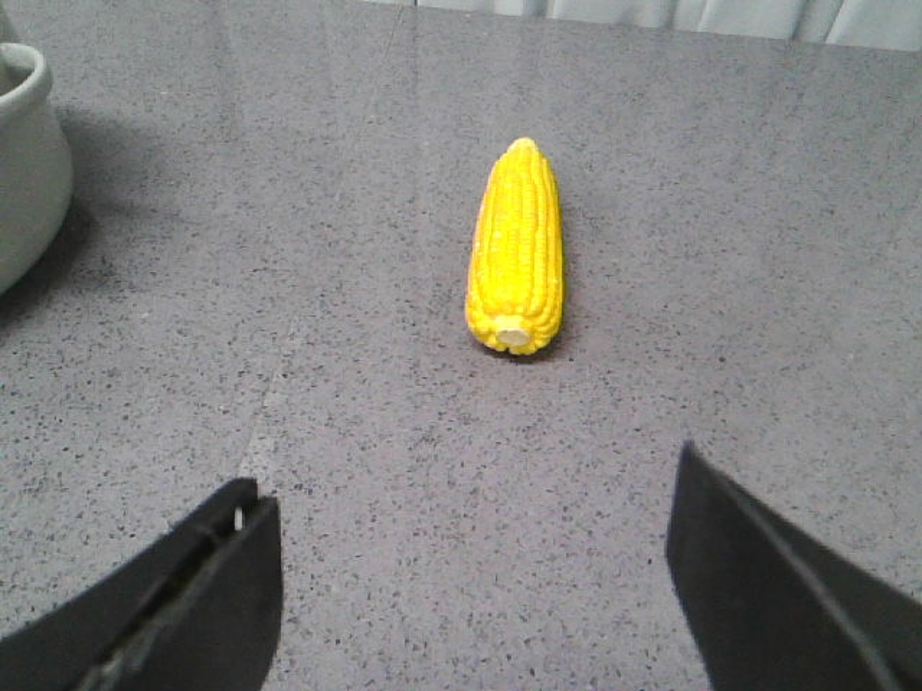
Checking: how far is the corn at pixel (516, 249) from my camera right now?
14.8 inches

Which way, and how far, should the hand shift sideways to be centered on the corn at pixel (516, 249)?
right: 1.1 inches

